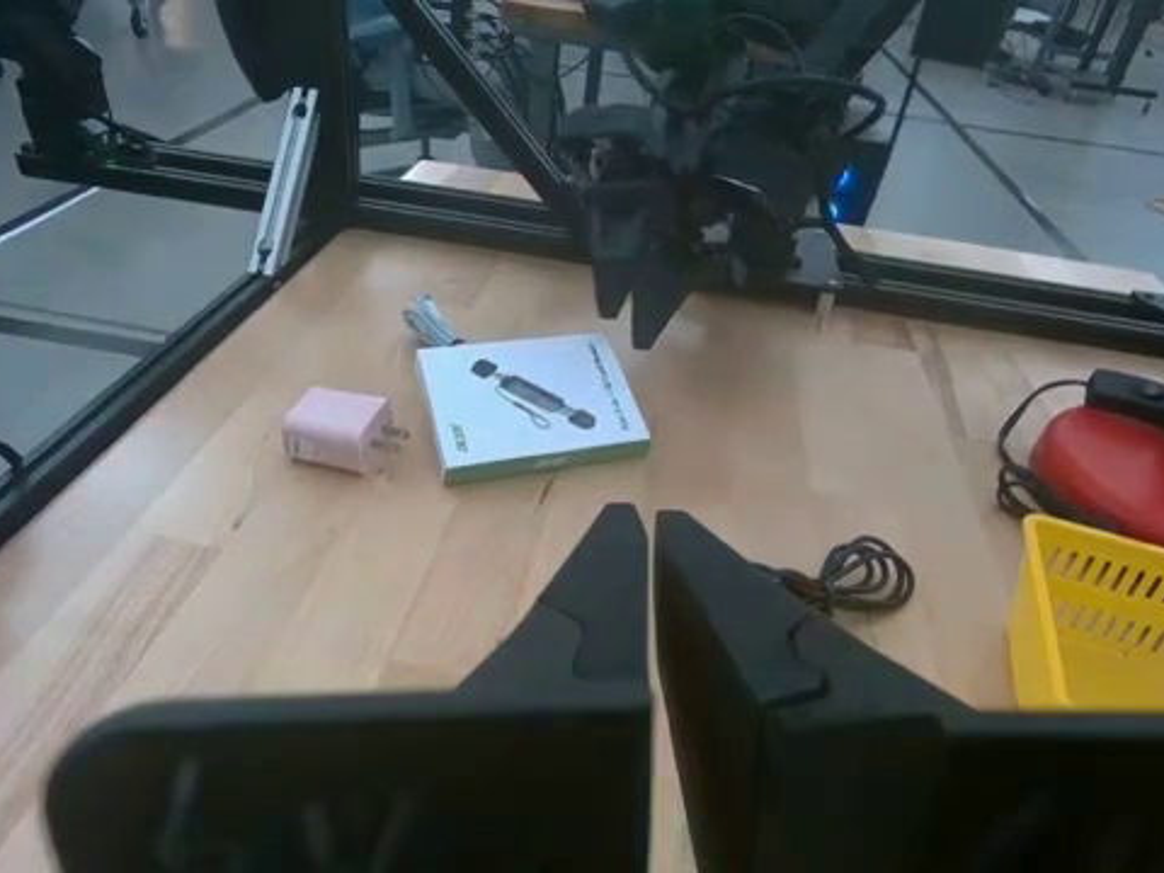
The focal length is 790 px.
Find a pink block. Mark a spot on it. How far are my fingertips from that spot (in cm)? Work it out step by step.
Where the fingertips would meet: pixel (666, 570), depth ≈ 10.9 cm
Pink block: pixel (335, 420), depth ≈ 40.4 cm
Ahead = object depth − fingertip depth = 40.4 − 10.9 = 29.5 cm
Right of the fingertips ≈ -14.1 cm
Down from the fingertips ≈ -2.6 cm
Distance = √(ahead² + right² + down²) = √(29.5² + (-14.1)² + (-2.6)²) = 32.8 cm
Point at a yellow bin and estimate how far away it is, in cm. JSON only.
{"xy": [1150, 629], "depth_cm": 35.6}
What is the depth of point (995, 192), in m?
3.613
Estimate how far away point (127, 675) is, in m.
0.303
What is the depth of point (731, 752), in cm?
7.0
